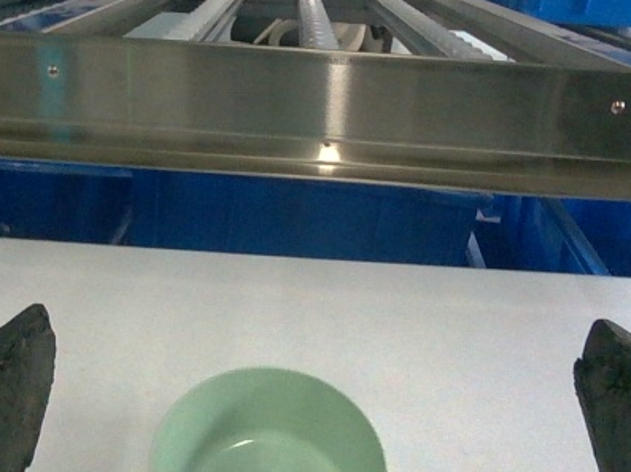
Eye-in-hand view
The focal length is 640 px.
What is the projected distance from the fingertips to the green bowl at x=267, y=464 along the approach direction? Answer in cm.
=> 16.2
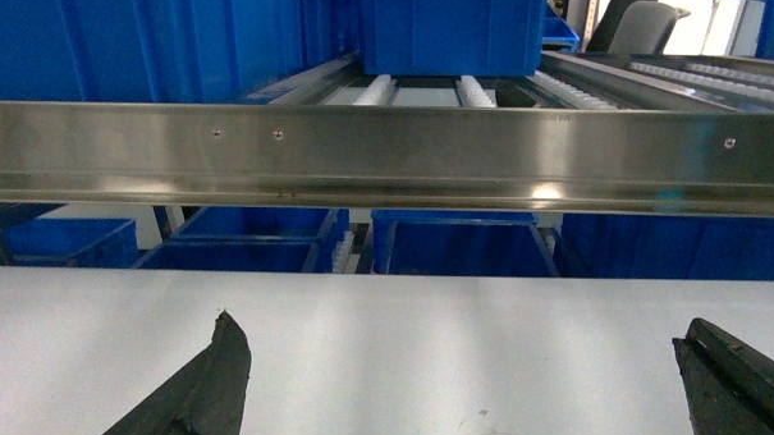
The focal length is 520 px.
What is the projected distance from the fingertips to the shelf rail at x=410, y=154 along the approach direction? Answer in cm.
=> 37.9
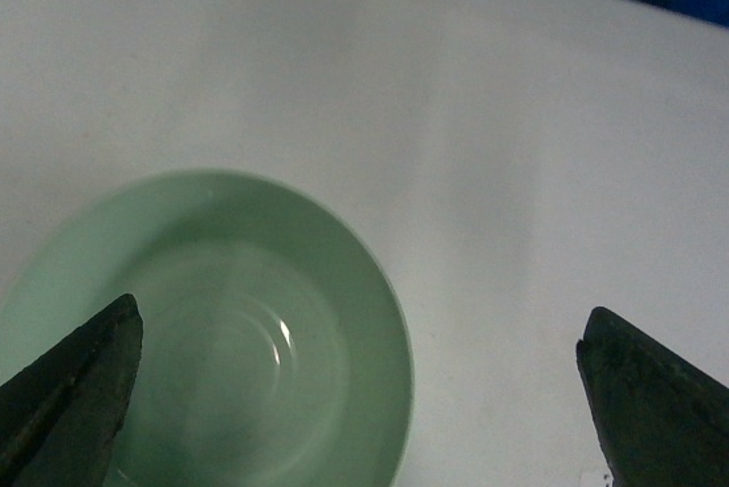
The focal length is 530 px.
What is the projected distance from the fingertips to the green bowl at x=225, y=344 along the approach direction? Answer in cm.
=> 6.0
